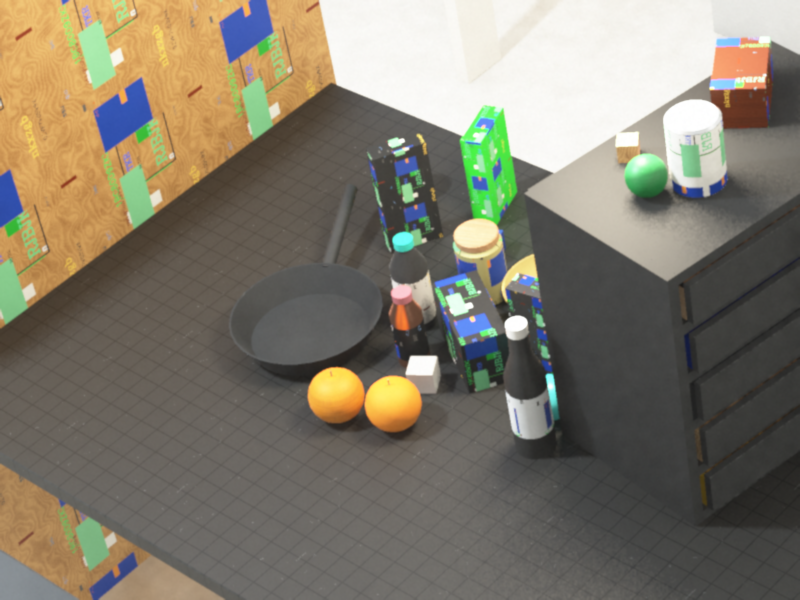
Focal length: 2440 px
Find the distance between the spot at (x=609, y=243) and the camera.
Depth: 3.14 metres.
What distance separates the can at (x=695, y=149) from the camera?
It's 3.13 metres away.
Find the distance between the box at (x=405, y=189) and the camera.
It's 3.84 metres away.
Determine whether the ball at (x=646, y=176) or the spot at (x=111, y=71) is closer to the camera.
The nearer one is the ball at (x=646, y=176).
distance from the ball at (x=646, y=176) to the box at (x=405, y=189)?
About 0.75 metres apart.
